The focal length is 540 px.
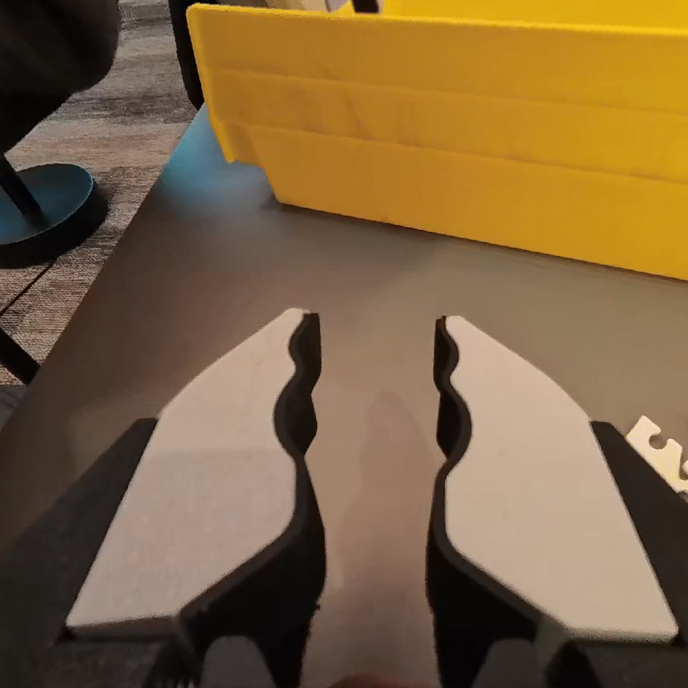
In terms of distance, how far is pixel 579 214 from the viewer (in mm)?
221

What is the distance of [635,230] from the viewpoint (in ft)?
0.705

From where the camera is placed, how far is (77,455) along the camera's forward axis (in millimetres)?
219

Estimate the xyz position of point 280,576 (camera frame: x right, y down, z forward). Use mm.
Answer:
(-8, 30, 68)

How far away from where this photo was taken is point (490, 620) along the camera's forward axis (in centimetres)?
6.6

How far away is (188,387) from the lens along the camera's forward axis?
10.1cm

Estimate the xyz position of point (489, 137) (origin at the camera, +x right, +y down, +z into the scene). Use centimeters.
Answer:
(5.9, -8.1, 21.1)

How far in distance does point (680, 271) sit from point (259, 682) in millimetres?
234

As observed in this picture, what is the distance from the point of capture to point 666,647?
5.7 cm

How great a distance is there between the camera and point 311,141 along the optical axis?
257 mm

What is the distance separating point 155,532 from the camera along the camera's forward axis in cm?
7.3

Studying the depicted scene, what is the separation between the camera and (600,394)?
0.196m

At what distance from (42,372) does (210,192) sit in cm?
13.8

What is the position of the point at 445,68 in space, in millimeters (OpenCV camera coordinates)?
(38, -99, 196)
